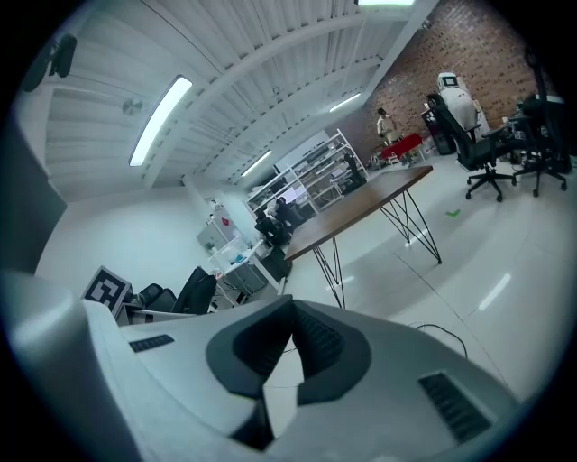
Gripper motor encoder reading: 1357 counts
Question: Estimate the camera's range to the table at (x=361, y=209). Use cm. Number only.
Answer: 63

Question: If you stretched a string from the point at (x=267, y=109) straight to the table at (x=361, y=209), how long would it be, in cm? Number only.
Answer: 298

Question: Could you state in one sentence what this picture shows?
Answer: The picture is a wide-angle view from a gripper-mounted camera of a workshop or office space furnished with a wooden table, chairs and shelves.

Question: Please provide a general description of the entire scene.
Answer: The photo shows a bright indoor workspace with a glossy pale floor, a sloped white ceiling with strip lights, and a brick wall on one side. A wooden table on thin metal legs stands in the middle, with office chairs, desks and shelving around the room. The gripper is visible in the foreground.

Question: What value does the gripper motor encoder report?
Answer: 1357 counts.

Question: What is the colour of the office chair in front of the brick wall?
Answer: Black.

